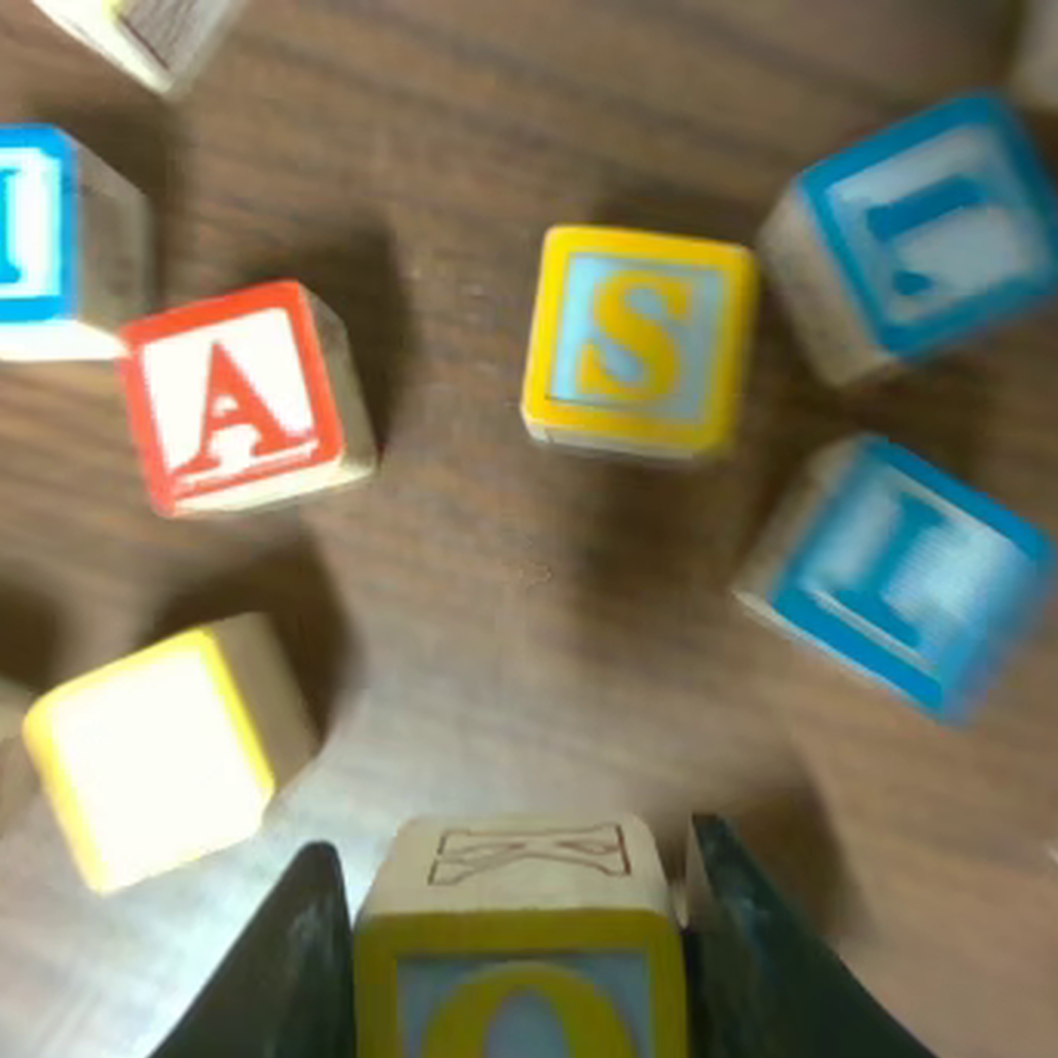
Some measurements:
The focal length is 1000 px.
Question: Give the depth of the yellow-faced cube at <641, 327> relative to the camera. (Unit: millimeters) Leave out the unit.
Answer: 147

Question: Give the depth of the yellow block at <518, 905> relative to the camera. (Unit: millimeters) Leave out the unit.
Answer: 79

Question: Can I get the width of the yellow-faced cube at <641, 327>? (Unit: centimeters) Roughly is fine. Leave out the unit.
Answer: 3

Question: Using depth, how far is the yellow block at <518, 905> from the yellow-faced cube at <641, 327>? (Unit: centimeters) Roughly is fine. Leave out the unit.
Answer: 9

